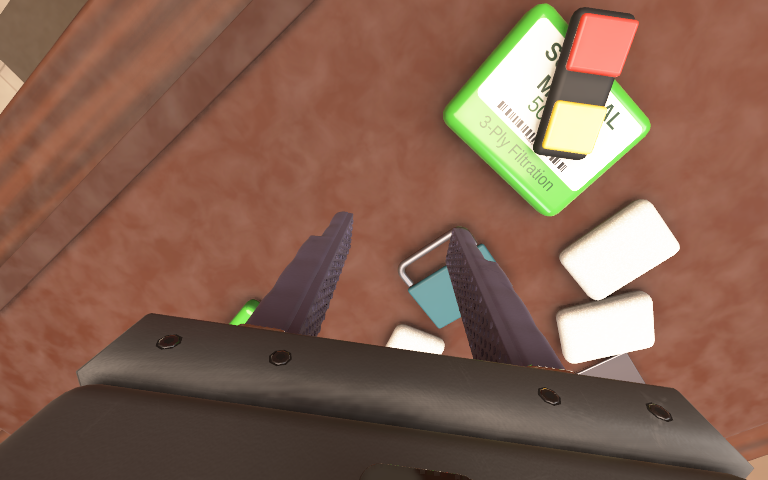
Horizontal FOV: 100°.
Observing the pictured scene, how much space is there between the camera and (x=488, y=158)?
0.357 meters

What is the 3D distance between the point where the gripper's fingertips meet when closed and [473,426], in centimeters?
15.2

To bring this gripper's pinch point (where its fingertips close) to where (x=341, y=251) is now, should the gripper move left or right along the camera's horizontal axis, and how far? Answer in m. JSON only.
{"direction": "left", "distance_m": 0.032}

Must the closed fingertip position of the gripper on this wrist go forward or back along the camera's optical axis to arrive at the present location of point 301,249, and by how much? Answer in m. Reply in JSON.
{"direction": "back", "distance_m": 0.064}

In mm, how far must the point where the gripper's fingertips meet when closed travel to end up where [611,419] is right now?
151

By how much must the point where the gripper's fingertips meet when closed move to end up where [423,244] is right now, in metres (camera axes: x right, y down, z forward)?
(0.042, 0.007, 0.228)

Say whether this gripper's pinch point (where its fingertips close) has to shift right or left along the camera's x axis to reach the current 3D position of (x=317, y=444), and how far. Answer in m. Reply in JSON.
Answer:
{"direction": "left", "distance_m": 0.021}

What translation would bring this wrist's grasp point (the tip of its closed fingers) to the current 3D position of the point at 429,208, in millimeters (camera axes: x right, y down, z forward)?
(48, -39, 209)

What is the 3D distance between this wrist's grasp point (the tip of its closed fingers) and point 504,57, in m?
0.234

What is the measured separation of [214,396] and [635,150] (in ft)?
1.559

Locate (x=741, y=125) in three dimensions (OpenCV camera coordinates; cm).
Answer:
(40.1, -12.9, 36.5)

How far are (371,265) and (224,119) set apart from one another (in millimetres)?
257

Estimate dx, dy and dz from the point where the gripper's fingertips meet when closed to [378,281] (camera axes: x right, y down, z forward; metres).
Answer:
(-0.018, 0.060, 0.252)

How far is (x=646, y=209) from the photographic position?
0.380 m

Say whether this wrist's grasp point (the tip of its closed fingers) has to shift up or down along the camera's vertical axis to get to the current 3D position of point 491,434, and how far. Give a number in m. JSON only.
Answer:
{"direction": "down", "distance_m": 0.038}

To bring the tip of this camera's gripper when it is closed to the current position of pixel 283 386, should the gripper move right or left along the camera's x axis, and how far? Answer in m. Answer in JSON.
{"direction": "left", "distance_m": 0.030}

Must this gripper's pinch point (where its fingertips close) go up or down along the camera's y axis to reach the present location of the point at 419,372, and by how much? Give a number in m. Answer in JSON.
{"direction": "down", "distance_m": 0.031}

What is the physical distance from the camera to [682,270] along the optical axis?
433 millimetres

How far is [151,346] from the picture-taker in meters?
0.068

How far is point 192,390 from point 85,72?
0.554 m
